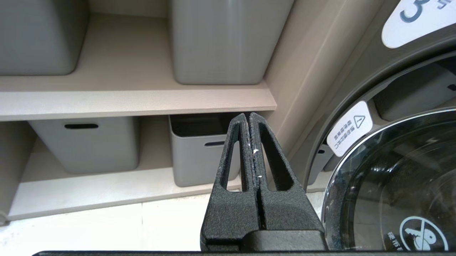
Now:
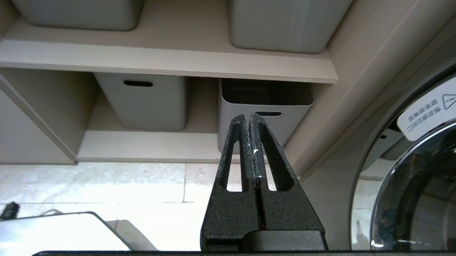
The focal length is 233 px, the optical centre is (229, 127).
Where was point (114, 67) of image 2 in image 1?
[52, 113]
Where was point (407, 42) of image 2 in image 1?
[324, 72]
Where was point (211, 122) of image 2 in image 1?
[165, 157]
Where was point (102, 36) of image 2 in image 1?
[36, 82]
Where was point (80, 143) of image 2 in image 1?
[12, 198]
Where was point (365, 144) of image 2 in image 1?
[306, 162]
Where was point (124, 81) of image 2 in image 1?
[65, 125]
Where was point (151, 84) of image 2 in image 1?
[97, 126]
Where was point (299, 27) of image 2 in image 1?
[236, 63]
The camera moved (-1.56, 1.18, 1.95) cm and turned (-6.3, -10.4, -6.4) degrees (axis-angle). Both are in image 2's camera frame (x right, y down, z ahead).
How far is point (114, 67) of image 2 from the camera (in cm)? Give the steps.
In image 1: (52, 113)
Lens distortion: small
Corrected for the turn = (52, 113) rotated by (6.3, 10.4, 6.4) degrees = (113, 74)
Shift in y = 74 - 67 = 7 px, too small to triangulate
Estimated depth ≈ 47.5 cm
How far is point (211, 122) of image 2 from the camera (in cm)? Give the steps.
In image 1: (165, 157)
Lens distortion: small
Corrected for the turn = (165, 157) rotated by (6.3, 10.4, 6.4) degrees = (208, 126)
Shift in y = 126 - 122 = 4 px, too small to triangulate
Estimated depth ≈ 90.3 cm
